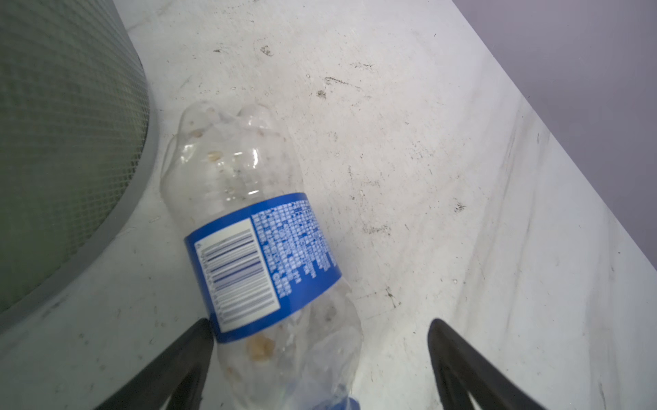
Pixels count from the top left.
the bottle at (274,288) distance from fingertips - 29 millimeters
